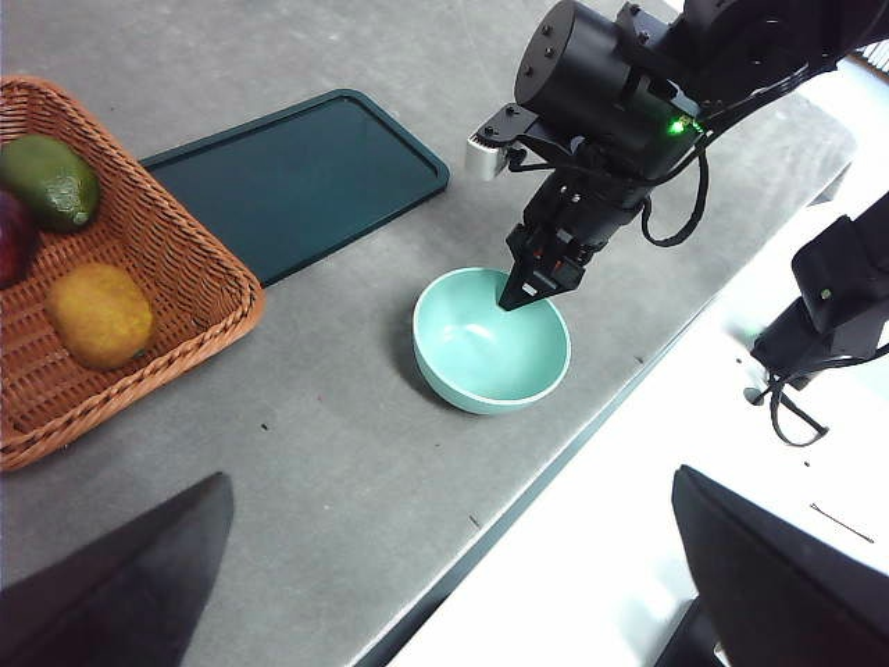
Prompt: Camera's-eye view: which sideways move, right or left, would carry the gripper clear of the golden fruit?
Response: Right

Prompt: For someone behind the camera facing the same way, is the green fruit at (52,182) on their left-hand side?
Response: Yes

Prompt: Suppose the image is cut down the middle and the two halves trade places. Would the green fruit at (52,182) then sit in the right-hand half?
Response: Yes

